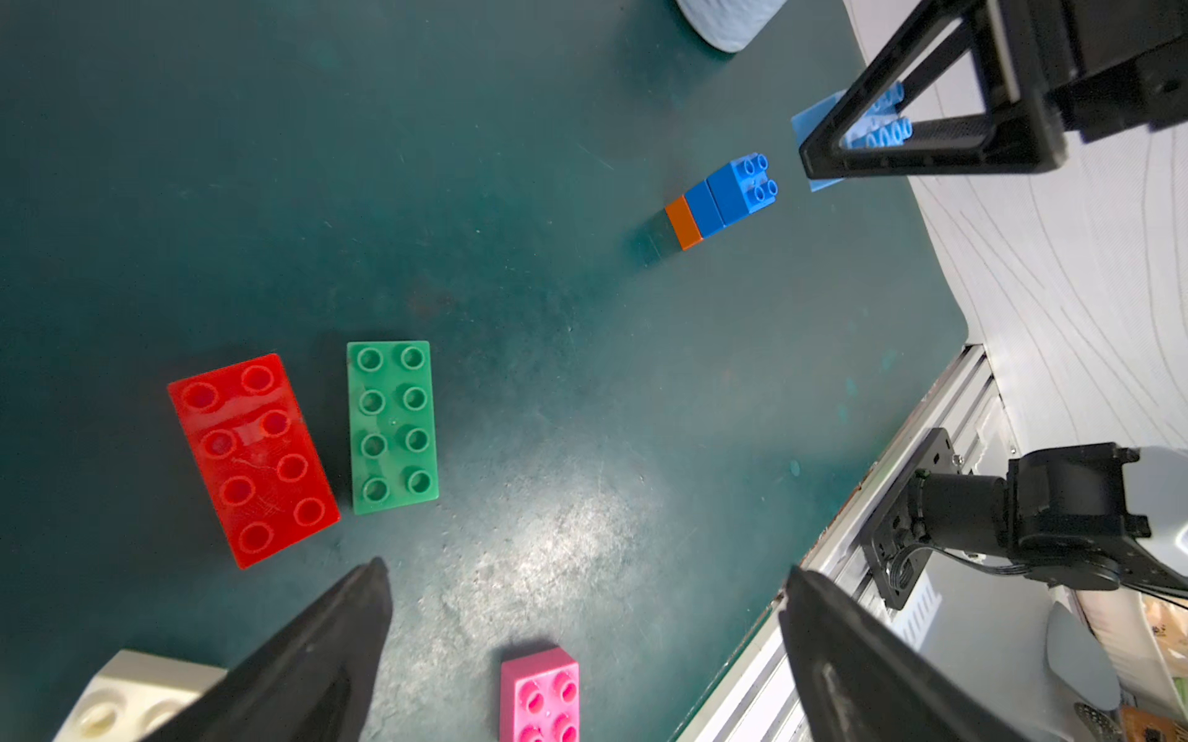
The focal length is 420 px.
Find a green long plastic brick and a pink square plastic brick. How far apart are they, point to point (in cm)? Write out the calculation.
Green long plastic brick: at (390, 379), depth ≈ 16.9 cm
Pink square plastic brick: at (538, 681), depth ≈ 18.0 cm
Difference across the image ≈ 13.6 cm
Depth difference = 18.0 - 16.9 = 1.1 cm
Distance = √(difference across the image² + depth difference²) = √(13.6² + 1.1²) = 13.6 cm
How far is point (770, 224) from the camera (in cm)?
34.9
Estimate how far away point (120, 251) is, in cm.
14.8
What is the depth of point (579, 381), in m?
0.234
